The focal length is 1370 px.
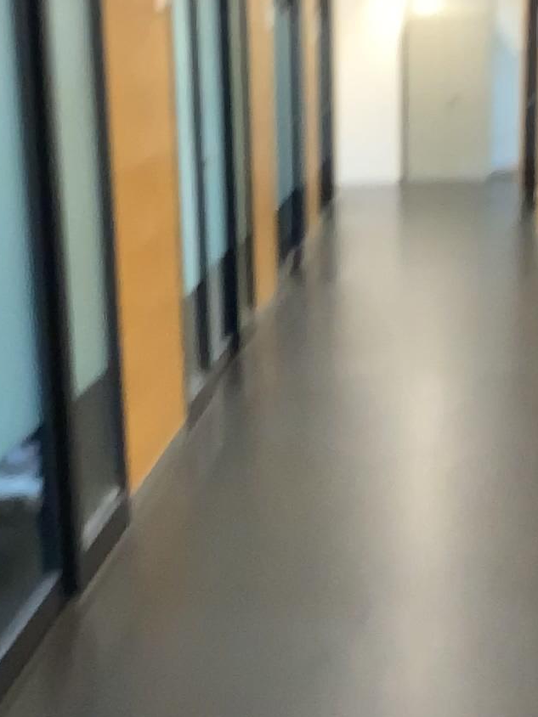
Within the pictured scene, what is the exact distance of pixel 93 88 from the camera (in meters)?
4.00

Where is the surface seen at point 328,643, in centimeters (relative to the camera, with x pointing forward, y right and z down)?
(330, 14, 69)

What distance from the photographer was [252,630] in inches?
133

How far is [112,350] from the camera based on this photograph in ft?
13.6

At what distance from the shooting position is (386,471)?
183 inches

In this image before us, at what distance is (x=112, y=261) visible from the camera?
4.11 meters

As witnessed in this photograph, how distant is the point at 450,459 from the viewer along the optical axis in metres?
4.77

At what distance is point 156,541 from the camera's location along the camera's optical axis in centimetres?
405

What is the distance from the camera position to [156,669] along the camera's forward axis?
3167 millimetres

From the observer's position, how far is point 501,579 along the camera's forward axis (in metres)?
3.67
